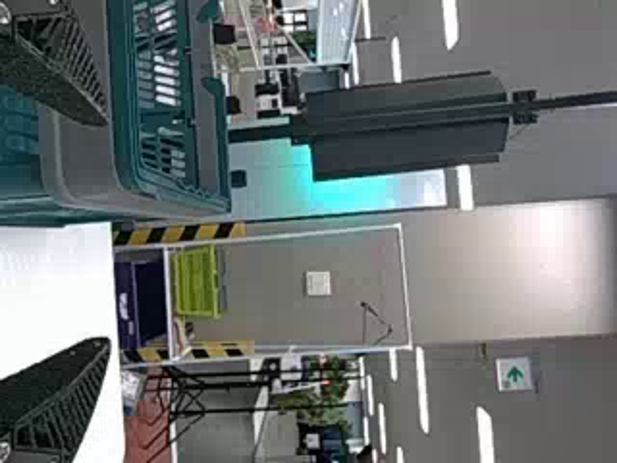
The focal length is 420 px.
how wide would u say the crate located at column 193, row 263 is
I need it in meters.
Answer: Approximately 0.21 metres.
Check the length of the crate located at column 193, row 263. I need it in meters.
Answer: 0.31 metres end to end.
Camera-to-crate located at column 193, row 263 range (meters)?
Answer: Estimated at 1.99 metres.
